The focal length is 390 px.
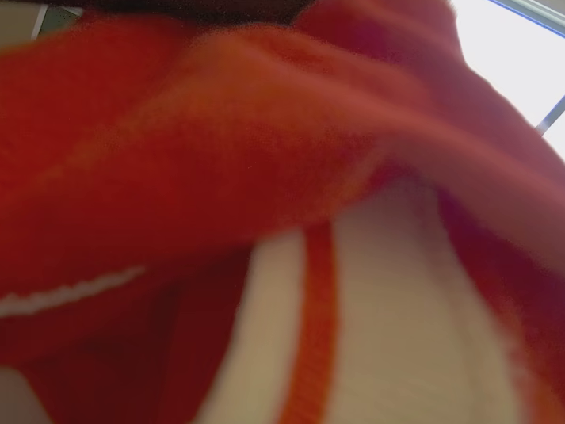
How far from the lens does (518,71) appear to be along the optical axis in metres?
3.444

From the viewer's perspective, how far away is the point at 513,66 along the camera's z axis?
11.316 feet

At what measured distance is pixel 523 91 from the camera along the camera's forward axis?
3428 mm

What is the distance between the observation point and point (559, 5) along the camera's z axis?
315.2cm

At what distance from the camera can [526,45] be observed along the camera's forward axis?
3.417 m
